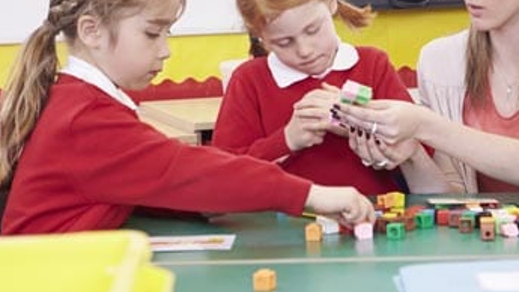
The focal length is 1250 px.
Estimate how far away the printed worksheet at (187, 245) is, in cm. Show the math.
Edges: (150, 245), (234, 242)
Physical span: about 13.8 cm
Apparent span = sqrt((234 - 150)^2 + (245 - 242)^2) = 84 px
Distance = focal length * physical span / apparent span = 1250 * 13.8 / 84 = 205.4 cm
